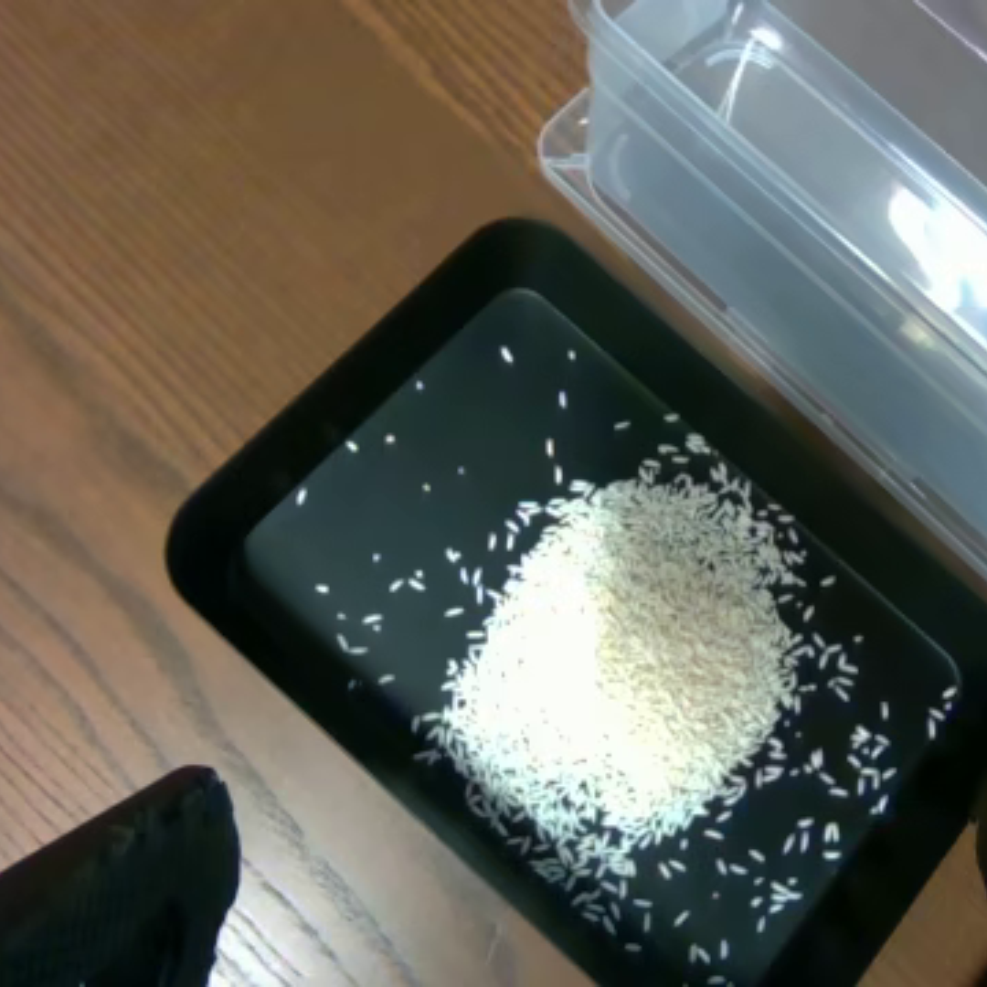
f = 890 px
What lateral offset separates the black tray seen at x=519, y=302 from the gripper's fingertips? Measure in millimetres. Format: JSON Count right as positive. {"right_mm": -35}
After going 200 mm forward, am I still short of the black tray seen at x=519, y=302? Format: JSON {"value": true}
